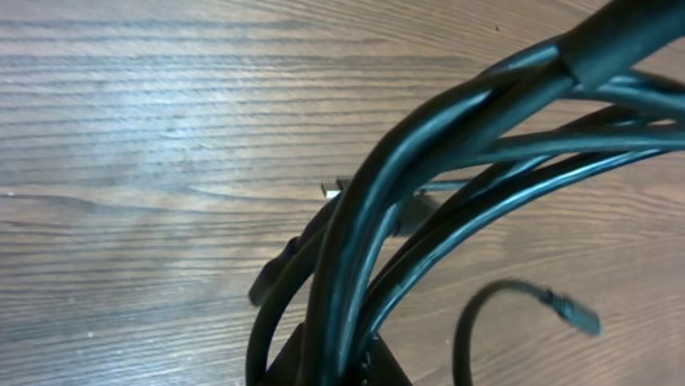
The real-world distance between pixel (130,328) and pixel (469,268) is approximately 28.7cm.
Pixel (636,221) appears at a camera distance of 56.2cm.
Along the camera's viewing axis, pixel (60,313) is 22.8cm out.
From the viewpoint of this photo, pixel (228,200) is 27.7cm away.
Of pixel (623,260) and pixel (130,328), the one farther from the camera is pixel (623,260).
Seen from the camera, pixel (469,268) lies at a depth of 39.7cm.
